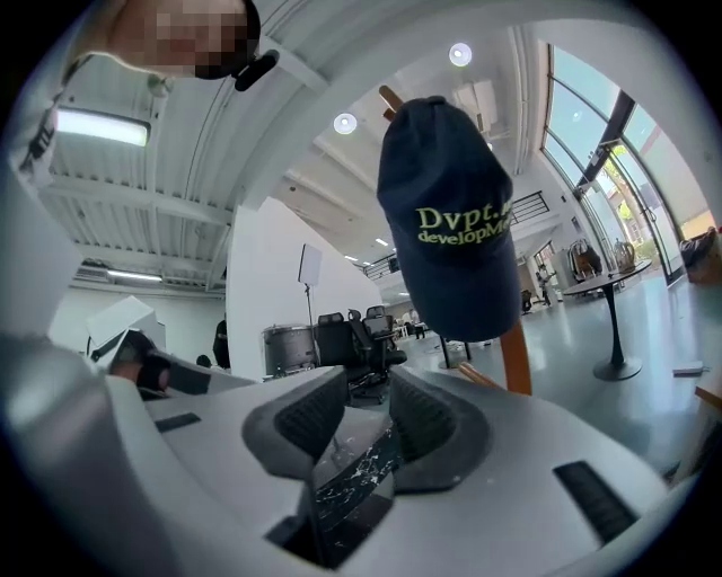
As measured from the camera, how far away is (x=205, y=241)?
2.426 metres

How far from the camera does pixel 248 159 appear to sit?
55.45 inches

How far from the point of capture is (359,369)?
1.835 meters

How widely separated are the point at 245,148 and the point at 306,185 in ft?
14.896

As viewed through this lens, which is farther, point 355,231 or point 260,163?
point 355,231

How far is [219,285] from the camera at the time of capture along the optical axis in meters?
3.835

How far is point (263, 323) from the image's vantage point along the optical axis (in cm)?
186.6

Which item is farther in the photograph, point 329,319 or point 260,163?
point 329,319

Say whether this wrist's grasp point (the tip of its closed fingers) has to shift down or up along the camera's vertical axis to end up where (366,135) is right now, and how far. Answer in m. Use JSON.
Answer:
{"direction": "up", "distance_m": 4.539}

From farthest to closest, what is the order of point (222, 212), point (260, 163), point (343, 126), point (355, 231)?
point (355, 231) > point (343, 126) > point (222, 212) > point (260, 163)

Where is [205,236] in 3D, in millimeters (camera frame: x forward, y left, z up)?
(2302, 2702, 852)

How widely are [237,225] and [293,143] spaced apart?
1095mm

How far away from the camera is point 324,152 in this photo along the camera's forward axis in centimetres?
453.2

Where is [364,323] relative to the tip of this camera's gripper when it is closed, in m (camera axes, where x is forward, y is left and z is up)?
(2.548, -0.066, -0.566)

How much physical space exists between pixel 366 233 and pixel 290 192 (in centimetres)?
403.4

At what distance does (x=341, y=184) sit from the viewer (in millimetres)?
5801

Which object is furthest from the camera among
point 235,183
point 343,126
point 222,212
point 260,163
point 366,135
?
point 366,135

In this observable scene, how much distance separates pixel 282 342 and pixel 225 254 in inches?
80.98

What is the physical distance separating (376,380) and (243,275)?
2264mm

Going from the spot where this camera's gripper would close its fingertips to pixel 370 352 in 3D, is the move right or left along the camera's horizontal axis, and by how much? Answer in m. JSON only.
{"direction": "right", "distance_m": 0.125}

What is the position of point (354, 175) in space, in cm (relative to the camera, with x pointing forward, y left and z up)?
(551.3, 23.0, 394.9)

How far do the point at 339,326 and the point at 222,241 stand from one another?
7.394 ft

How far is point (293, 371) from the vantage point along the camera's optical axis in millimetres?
1824

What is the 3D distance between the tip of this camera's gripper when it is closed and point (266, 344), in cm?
215.9

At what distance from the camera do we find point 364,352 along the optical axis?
2.030 meters

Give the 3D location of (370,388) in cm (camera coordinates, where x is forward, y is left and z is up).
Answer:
(215.1, -13.0, -143.4)

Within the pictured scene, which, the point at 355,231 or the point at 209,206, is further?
the point at 355,231
